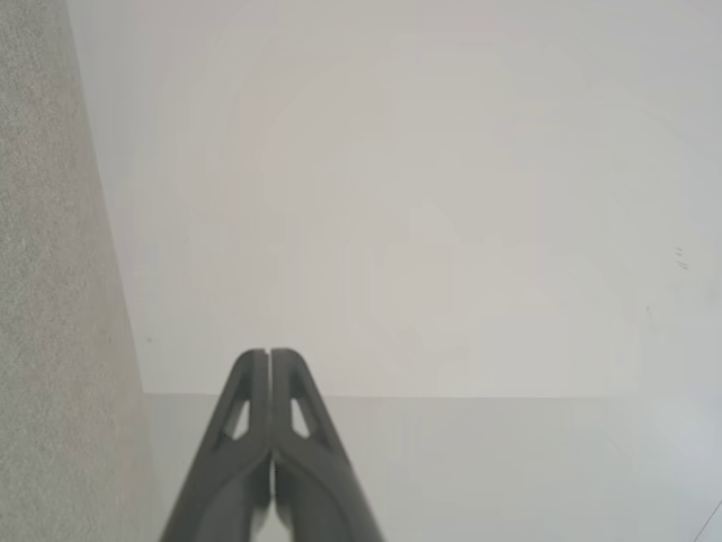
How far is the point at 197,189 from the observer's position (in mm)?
615

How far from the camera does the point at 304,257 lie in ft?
2.199

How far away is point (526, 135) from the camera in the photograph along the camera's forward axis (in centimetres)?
59.7

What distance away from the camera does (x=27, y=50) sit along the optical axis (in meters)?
0.247

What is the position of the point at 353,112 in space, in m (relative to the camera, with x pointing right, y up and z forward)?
(-0.010, 0.167, 0.578)

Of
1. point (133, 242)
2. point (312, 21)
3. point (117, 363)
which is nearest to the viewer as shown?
point (117, 363)

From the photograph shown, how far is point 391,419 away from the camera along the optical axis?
34.51 inches

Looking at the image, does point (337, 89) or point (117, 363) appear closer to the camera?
point (117, 363)

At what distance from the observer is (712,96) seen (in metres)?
0.578

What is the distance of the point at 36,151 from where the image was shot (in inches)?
9.97

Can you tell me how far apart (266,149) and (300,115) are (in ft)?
0.174

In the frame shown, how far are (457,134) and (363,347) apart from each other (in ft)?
0.994

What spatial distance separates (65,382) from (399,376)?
21.18 inches

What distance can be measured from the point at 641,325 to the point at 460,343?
0.209m

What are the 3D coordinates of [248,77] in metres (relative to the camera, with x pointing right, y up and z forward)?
(-0.116, 0.200, 0.552)

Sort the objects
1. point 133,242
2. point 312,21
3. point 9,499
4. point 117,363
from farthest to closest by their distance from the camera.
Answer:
point 133,242 → point 312,21 → point 117,363 → point 9,499

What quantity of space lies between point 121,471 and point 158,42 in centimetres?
40.3

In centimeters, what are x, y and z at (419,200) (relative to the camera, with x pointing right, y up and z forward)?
(6.2, 8.1, 63.3)

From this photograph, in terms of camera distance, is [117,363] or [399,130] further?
[399,130]

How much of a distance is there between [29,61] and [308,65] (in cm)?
33.7

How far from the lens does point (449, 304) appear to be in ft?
2.316

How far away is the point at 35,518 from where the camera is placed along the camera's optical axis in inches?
9.94

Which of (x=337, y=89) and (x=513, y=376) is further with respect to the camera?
(x=513, y=376)
